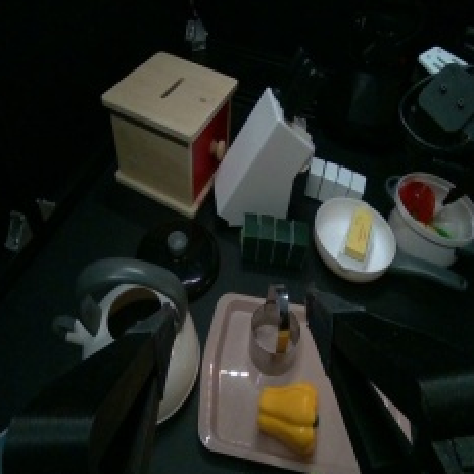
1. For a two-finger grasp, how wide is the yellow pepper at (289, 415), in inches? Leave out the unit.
2.1
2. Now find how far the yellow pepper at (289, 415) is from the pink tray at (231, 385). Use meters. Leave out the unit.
0.074
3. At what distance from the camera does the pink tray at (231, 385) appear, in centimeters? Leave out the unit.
33.6
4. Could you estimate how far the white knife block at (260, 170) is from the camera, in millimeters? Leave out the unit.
404
